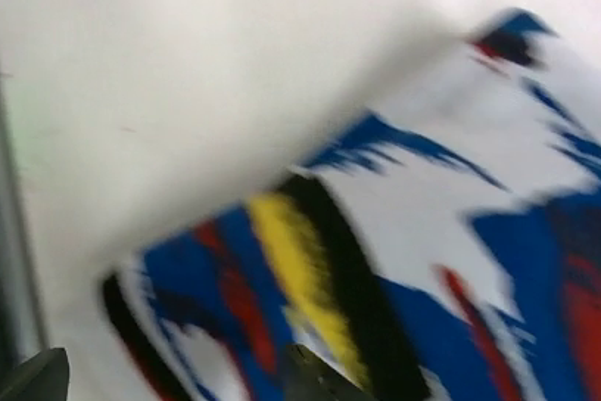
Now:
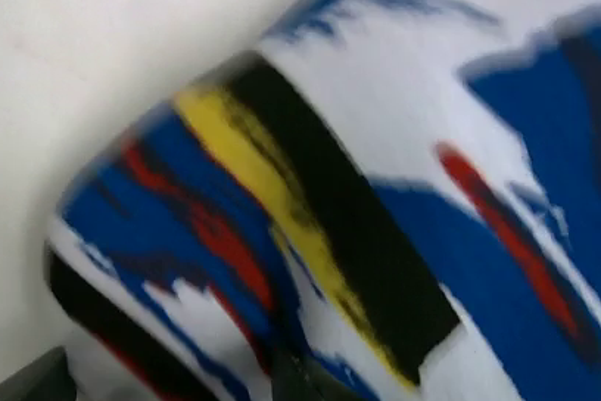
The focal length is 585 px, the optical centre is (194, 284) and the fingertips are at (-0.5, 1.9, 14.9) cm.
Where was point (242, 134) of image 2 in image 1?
[288, 228]
